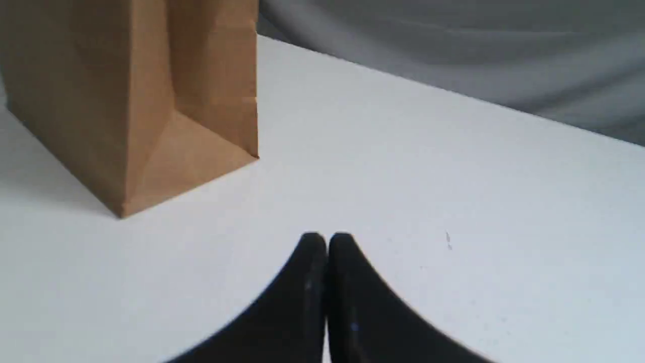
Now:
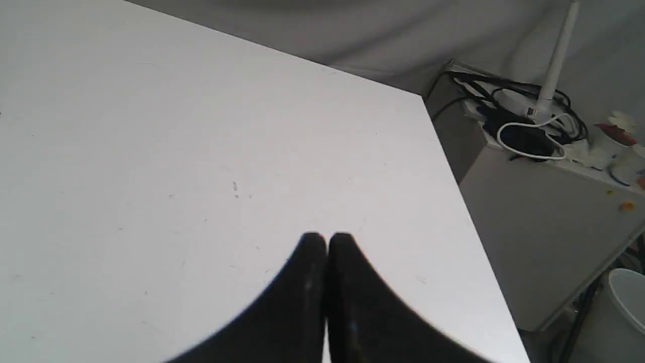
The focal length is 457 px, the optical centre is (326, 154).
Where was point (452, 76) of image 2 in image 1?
out of view
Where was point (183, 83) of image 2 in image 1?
[377, 123]
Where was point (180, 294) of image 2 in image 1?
hidden
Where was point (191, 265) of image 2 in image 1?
hidden
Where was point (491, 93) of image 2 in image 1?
out of view
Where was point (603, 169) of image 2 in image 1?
out of view
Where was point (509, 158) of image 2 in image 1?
out of view
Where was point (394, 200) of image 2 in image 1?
[608, 254]
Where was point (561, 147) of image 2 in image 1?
out of view
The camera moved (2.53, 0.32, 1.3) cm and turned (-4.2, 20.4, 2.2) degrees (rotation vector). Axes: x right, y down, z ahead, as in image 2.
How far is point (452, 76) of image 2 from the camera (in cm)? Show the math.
Match in image 1: out of view, so can't triangulate
Depth by eye: about 104.8 cm
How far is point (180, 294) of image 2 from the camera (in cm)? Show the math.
Match in image 1: hidden, so can't triangulate
Depth by eye: about 30.3 cm
